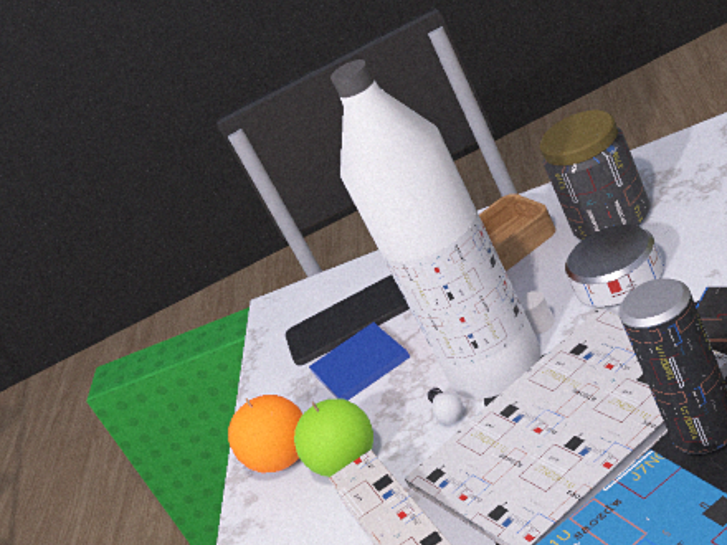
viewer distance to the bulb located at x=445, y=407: 113.8 cm
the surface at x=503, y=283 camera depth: 113.0 cm
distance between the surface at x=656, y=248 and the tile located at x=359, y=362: 30.3 cm
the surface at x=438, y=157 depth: 106.3 cm
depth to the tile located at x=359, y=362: 128.1 cm
